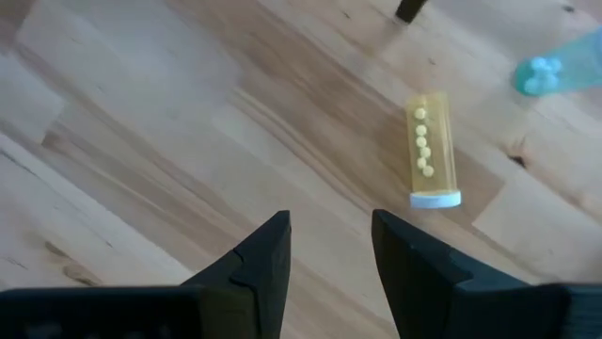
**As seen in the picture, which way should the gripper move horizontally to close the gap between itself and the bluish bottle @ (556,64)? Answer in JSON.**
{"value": "right"}

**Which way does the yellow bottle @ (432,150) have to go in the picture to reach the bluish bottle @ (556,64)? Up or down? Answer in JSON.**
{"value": "up"}

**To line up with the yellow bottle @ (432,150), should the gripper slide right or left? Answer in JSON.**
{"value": "right"}

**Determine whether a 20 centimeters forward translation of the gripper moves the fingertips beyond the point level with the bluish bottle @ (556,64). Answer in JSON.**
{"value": true}

